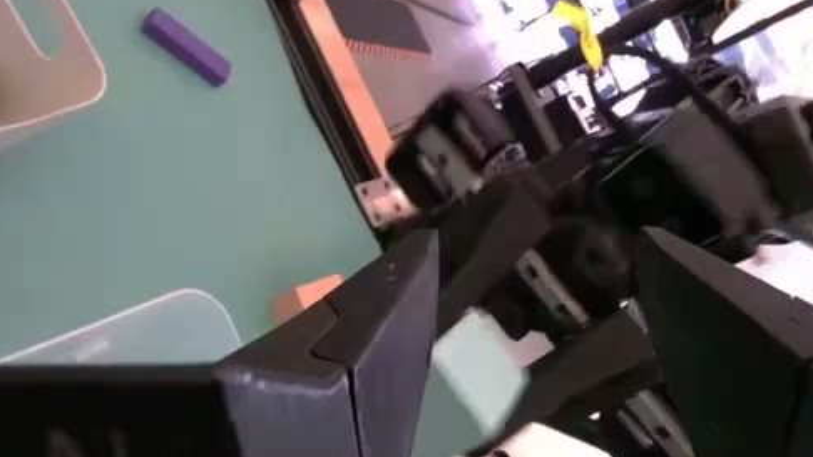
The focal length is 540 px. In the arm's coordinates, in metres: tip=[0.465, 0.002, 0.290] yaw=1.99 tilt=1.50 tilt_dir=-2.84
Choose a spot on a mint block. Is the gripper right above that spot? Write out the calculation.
Mint block: at (479, 365)
Spot straight below the gripper: below the image
Error right in the image ≈ 0.050 m
Error up in the image ≈ 0.030 m
Image right, in the arm's axes = (cos(yaw), sin(yaw)) = (cos(1.99), sin(1.99)) = (-0.407, 0.913)
Image up, in the arm's axes = (-sin(yaw), cos(yaw)) = (-0.913, -0.407)
Move = error right × image right + error up × image up = 0.050 × (-0.407, 0.913) + 0.030 × (-0.913, -0.407) = (-0.048, 0.033) m
Goal = tip + move = (0.465, 0.002) + (-0.048, 0.033) = (0.417, 0.035) m
Length of the move = √((-0.048)² + 0.033²) = 0.058 m
Lined up (within 0.02 m)? 0.058 ≥ 0.02, so no
